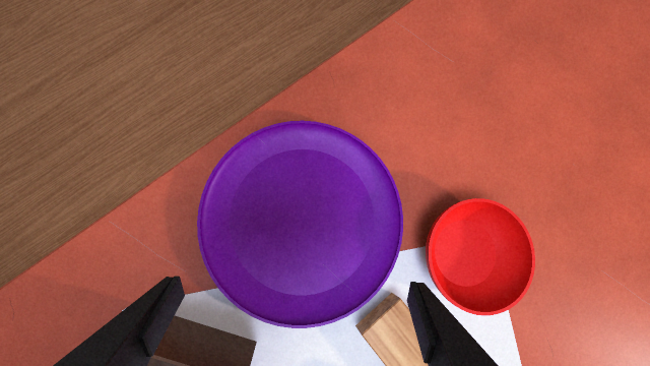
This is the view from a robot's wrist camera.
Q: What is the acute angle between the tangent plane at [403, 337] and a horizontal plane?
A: approx. 0°
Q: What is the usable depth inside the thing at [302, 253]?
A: approx. 1.0 cm
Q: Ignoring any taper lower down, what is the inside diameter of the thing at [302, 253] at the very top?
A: approx. 16.0 cm
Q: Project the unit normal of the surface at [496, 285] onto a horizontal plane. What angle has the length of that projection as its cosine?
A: approx. 44°
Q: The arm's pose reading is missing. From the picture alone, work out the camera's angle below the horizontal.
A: approx. 79°
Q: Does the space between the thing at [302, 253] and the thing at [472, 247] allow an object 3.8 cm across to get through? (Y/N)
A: N
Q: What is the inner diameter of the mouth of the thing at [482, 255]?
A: approx. 8.6 cm
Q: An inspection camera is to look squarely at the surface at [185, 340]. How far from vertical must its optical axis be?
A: approx. 90°
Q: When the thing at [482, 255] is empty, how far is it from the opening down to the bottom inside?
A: approx. 2.4 cm
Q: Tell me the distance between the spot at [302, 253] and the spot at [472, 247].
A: approx. 14.9 cm
